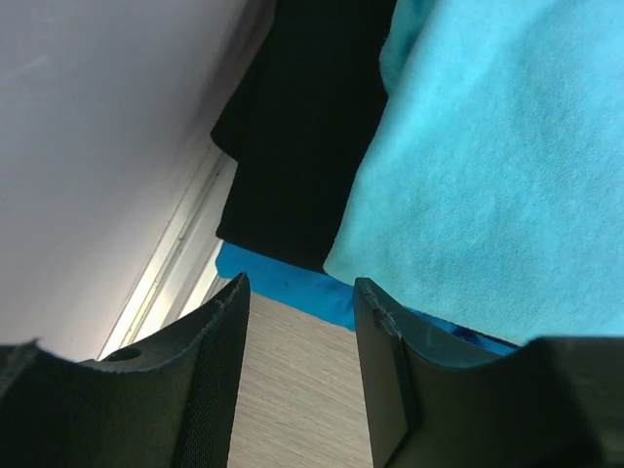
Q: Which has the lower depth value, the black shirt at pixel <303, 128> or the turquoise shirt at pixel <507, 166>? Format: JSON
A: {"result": "turquoise shirt"}
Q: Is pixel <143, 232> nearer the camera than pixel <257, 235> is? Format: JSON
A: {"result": false}
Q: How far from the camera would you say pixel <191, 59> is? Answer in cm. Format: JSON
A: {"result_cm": 15.4}
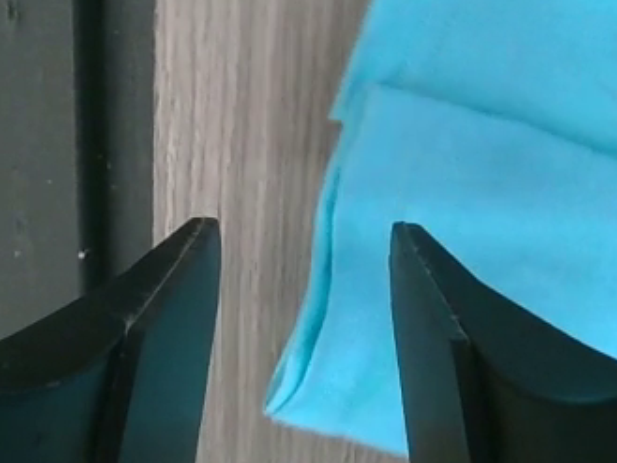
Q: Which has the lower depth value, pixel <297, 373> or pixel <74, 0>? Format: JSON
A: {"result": "pixel <74, 0>"}
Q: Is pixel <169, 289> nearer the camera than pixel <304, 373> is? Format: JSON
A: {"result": true}
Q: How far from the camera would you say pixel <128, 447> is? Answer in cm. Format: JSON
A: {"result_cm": 8.3}
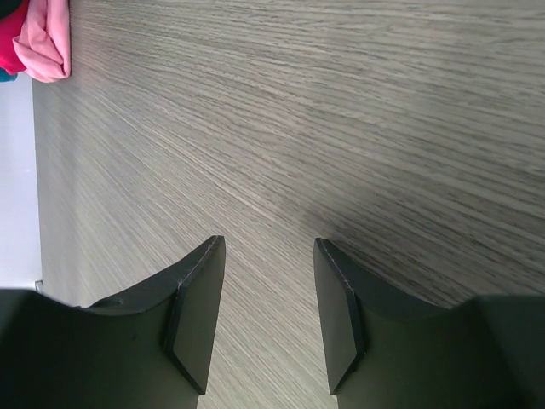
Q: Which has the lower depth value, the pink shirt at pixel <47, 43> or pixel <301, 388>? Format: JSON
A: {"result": "pixel <301, 388>"}
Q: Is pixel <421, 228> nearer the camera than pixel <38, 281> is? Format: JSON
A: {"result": true}
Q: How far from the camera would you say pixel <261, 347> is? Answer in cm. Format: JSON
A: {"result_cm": 19.5}
